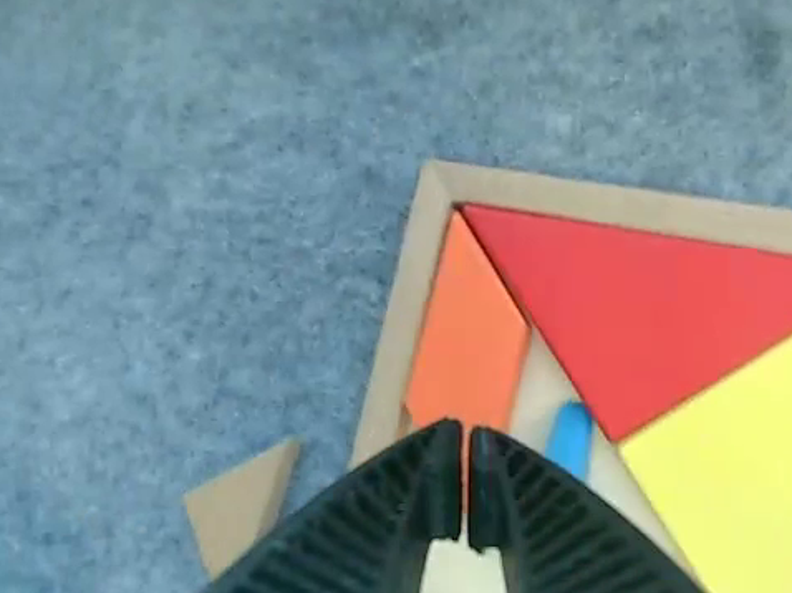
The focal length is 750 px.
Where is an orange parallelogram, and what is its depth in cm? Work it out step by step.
Pixel: (469, 345)
Endpoints: (423, 316), (527, 341)
Apparent span = √((527 − 423)² + (341 − 316)²) = 107 px
Actual span ≈ 2.7 cm
Distance from the camera = focal length × actual span ÷ apparent span = 750 × 2.7 ÷ 107 = 18.9 cm
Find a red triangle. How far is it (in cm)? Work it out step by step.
Pixel: (648, 305)
Endpoints: (641, 427), (672, 238)
Apparent span = √((672 − 641)² + (427 − 238)²) = 192 px
Actual span ≈ 4.3 cm
Distance from the camera = focal length × actual span ÷ apparent span = 750 × 4.3 ÷ 192 = 16.8 cm
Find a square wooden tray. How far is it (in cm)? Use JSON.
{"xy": [675, 212], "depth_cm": 16.8}
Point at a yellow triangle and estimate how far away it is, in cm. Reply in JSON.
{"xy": [758, 476], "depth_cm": 15.5}
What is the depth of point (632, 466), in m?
0.162
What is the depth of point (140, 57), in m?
0.228
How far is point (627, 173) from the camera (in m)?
0.182
